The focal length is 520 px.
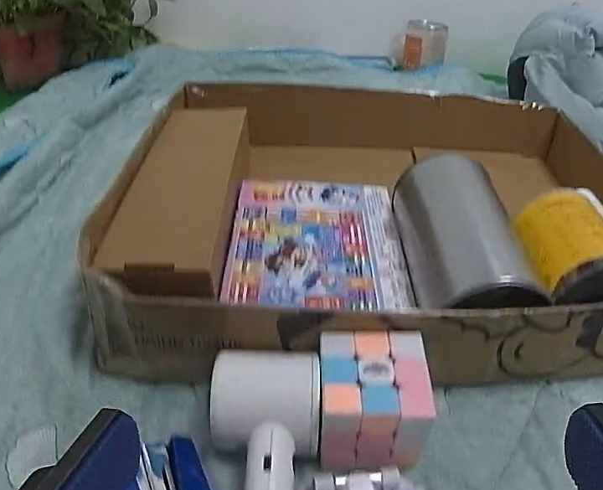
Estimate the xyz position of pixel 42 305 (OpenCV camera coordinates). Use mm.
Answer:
(-212, 47, 382)

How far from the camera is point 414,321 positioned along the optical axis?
29.3 cm

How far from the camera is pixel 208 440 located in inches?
11.57

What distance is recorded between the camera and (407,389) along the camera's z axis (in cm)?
26.4

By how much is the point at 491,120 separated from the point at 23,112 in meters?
0.642

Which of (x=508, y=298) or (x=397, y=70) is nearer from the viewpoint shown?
(x=508, y=298)

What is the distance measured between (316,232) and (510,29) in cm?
90.4

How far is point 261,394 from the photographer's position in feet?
0.876

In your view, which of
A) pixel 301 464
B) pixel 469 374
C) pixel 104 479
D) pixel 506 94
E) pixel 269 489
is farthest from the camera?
pixel 506 94

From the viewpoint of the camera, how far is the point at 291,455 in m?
0.253

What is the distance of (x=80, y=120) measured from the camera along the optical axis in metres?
0.654

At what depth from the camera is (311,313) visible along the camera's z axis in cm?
29.3

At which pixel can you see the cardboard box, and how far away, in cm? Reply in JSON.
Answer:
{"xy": [517, 348], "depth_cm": 30.9}

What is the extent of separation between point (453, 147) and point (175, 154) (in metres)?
0.352

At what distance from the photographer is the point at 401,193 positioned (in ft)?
1.374

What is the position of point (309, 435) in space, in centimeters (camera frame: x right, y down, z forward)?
(0.3, 10.1, 26.2)

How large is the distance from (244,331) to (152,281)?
74 millimetres
